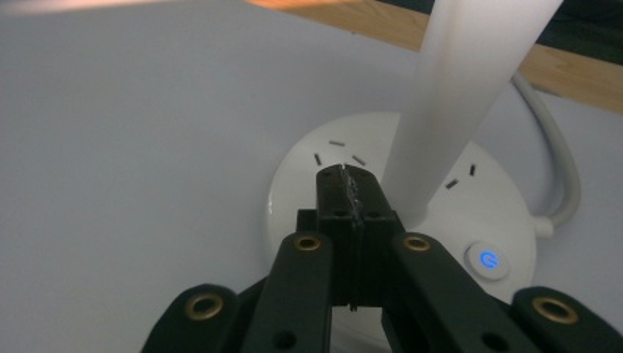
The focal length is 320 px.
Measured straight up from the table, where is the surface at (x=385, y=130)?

Relative to the table, the height of the surface at (x=385, y=130) is 3.0 centimetres.

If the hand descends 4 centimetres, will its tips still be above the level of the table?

Yes.

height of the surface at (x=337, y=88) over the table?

Relative to the table, the height of the surface at (x=337, y=88) is 0.0 centimetres.

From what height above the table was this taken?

The lens's height over the table is 15.1 centimetres.

